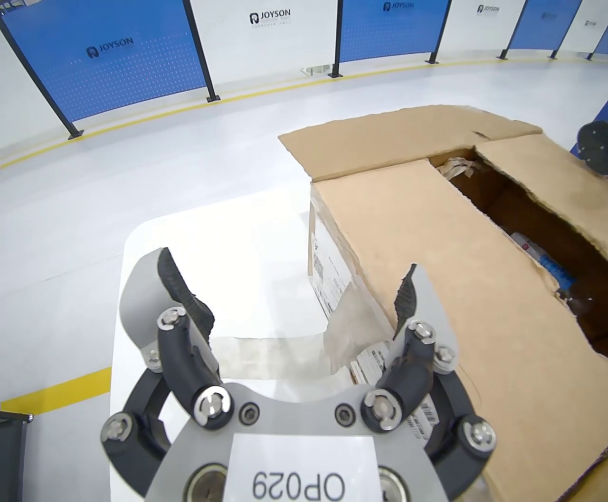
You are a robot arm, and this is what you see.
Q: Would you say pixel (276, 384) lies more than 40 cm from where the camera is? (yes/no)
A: No
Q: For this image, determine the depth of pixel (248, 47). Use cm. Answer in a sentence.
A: Relative to the camera, pixel (248, 47) sits at a depth of 215.2 cm.
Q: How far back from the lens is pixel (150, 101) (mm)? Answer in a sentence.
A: Pixel (150, 101) sits 2194 mm from the camera.
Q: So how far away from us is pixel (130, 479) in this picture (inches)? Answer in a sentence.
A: The camera sees pixel (130, 479) at a depth of 2.6 in.
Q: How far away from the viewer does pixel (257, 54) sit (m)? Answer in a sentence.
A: Along the camera's viewing axis, pixel (257, 54) is 2.220 m out.
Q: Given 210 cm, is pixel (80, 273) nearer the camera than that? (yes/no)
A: Yes
